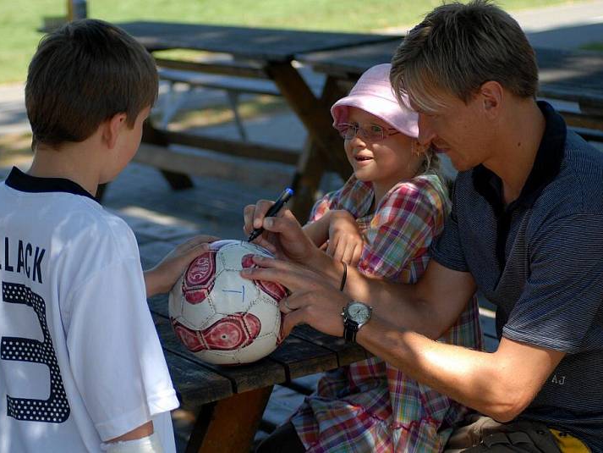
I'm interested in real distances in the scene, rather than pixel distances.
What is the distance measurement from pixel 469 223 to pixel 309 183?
12.0ft

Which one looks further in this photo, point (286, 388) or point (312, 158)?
point (312, 158)

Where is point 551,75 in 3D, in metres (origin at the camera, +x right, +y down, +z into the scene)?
(1.11, -0.67, 4.56)

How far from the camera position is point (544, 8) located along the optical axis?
57.9 ft

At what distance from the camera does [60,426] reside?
200 centimetres

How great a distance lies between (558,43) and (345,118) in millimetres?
10961

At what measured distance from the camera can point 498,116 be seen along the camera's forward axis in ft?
7.60

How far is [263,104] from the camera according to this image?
431 inches

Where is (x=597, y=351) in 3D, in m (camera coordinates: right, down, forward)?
(0.68, 0.29, 2.35)

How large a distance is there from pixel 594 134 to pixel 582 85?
1239mm

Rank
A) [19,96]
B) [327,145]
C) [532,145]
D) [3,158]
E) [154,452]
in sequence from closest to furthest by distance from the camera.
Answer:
1. [154,452]
2. [532,145]
3. [327,145]
4. [3,158]
5. [19,96]

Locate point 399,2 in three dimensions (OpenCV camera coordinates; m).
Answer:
(1.82, -4.17, 19.12)

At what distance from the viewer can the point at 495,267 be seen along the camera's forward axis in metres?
2.51

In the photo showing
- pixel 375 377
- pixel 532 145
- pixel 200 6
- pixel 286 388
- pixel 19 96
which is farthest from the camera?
pixel 200 6

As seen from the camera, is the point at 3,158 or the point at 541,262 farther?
the point at 3,158

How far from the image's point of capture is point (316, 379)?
13.7 feet

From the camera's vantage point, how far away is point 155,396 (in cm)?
194

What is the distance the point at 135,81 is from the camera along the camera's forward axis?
2.04m

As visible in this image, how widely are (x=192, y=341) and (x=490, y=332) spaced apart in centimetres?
183

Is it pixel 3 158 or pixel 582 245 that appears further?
pixel 3 158

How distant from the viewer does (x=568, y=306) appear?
2.21 m

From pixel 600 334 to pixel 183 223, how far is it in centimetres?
475

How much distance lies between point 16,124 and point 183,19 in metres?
7.58
